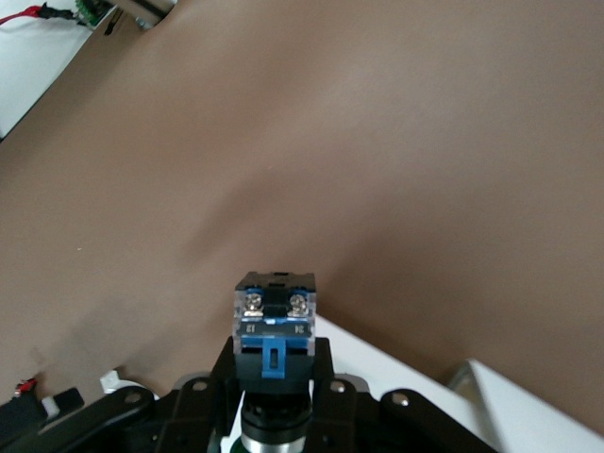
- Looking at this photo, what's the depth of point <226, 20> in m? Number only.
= 0.435
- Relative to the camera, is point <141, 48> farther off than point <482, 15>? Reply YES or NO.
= YES
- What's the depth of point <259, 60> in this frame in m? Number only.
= 0.435
